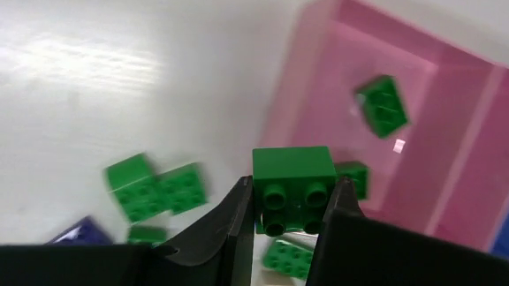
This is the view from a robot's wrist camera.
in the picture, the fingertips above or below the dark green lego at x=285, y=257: Above.
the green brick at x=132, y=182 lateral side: Left.
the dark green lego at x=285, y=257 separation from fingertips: 8 in.
